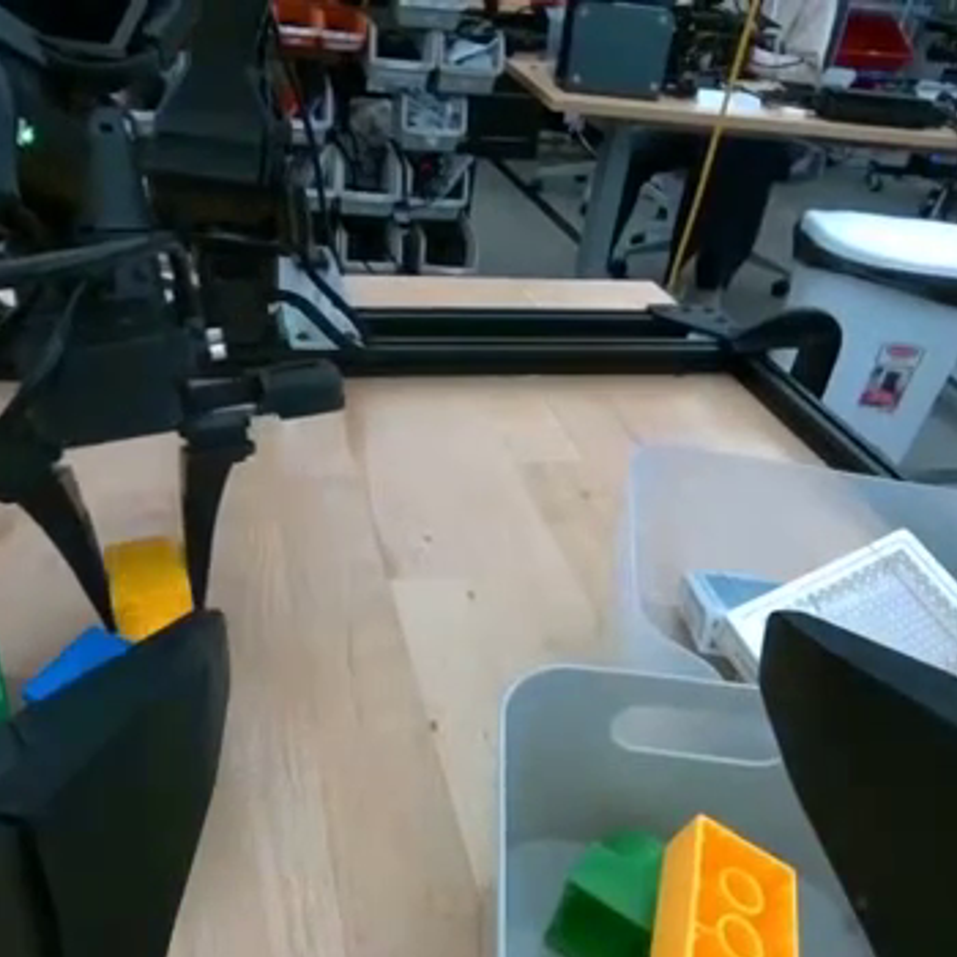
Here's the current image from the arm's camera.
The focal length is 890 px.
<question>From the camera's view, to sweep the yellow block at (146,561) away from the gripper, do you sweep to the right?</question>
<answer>no</answer>
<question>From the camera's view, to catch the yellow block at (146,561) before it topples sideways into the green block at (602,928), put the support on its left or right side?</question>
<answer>right</answer>
